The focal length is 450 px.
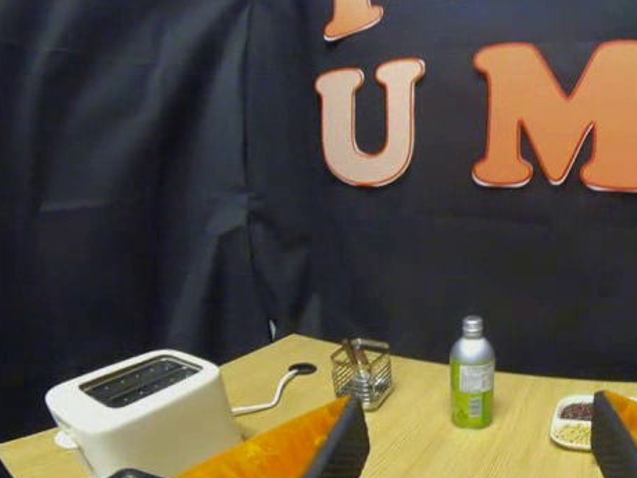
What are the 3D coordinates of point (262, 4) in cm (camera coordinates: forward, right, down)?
(122.1, -23.1, -78.7)

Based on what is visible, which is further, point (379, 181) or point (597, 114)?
point (379, 181)

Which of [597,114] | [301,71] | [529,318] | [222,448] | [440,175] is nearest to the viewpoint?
[222,448]

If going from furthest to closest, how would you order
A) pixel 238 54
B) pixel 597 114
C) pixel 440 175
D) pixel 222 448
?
pixel 238 54, pixel 440 175, pixel 597 114, pixel 222 448

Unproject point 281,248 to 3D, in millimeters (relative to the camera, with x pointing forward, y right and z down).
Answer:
(1267, -107, 29)

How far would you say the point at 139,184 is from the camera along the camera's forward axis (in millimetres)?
1081

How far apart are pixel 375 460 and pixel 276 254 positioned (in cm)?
79.7

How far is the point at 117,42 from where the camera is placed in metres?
0.977

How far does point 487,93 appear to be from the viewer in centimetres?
80.0

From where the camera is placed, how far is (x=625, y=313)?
677 mm

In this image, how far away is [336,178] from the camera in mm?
1094

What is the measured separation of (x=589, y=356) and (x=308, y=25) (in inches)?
44.62

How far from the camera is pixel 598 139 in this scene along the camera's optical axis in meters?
0.665

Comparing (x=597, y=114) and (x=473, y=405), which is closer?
(x=473, y=405)

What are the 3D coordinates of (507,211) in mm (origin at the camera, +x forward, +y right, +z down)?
(808, 355, -58)

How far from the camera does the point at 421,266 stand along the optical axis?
0.963m

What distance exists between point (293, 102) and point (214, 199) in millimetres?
365

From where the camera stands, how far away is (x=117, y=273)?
104.4 centimetres

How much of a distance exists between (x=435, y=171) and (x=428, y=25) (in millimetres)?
374

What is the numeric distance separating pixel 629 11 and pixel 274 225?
3.413ft

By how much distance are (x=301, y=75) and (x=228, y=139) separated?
0.287 metres

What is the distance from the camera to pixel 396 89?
0.939 m
